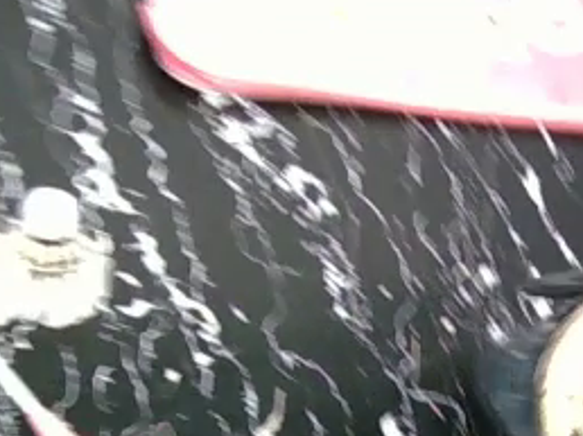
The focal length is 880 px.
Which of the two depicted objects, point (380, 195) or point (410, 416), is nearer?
point (410, 416)

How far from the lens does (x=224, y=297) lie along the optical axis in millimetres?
569

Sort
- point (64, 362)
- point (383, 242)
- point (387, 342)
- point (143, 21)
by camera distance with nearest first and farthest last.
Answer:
point (64, 362), point (387, 342), point (383, 242), point (143, 21)

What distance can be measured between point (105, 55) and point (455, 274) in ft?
0.930

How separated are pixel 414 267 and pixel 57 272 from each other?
0.236 meters

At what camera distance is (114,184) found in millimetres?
594

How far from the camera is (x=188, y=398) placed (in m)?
0.526

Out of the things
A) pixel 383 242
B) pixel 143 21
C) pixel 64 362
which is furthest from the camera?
pixel 143 21

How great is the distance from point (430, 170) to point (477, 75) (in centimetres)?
9.9

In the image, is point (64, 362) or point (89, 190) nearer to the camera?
point (64, 362)

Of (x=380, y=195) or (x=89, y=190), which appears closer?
(x=89, y=190)

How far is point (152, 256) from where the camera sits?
572mm

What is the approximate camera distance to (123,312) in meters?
0.547

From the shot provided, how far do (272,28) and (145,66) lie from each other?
94 millimetres

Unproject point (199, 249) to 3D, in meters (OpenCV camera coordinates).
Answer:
(-0.057, 0.021, 0.583)

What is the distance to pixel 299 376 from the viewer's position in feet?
1.802

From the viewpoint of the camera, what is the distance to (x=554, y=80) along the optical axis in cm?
73.2

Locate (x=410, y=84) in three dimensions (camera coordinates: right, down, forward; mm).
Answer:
(91, -100, 681)

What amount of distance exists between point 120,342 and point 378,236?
0.629ft

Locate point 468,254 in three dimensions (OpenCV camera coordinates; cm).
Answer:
(12.9, 2.6, 63.2)

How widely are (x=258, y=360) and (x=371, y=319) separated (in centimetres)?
8.3

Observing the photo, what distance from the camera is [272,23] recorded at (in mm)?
669

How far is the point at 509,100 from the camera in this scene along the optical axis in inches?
27.81
